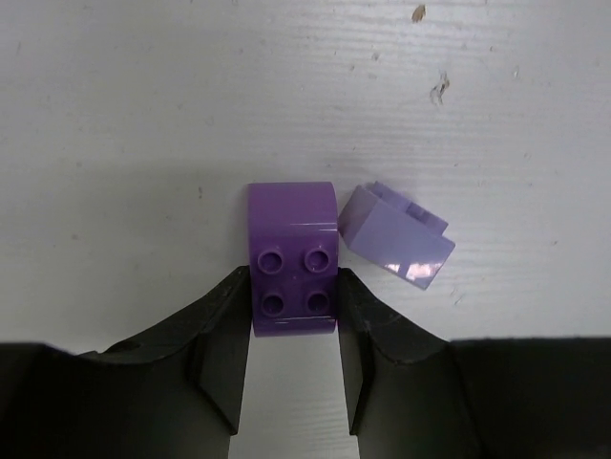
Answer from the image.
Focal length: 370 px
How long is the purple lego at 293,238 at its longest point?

Around 6 cm long.

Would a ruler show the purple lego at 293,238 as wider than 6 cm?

No.

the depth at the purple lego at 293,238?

13 cm, roughly.

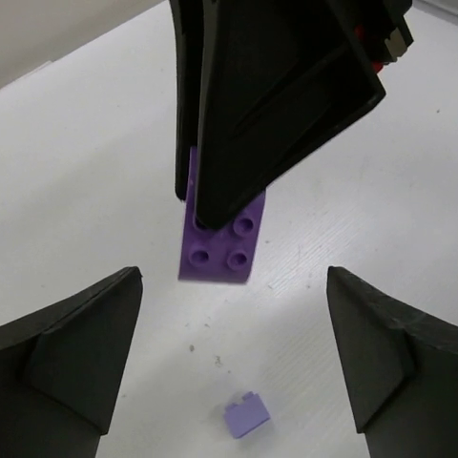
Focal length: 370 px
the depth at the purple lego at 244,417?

28 cm, roughly.

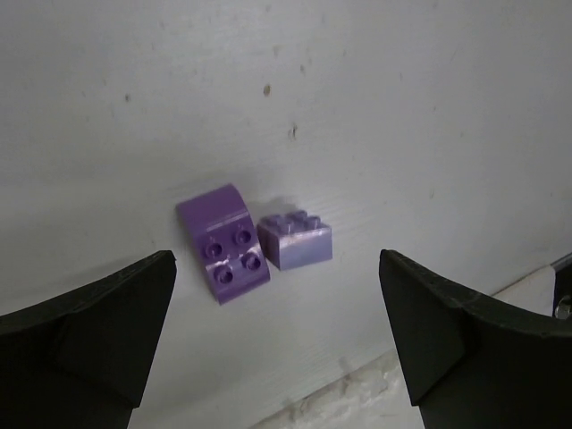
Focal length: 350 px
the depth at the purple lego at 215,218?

18 cm, roughly.

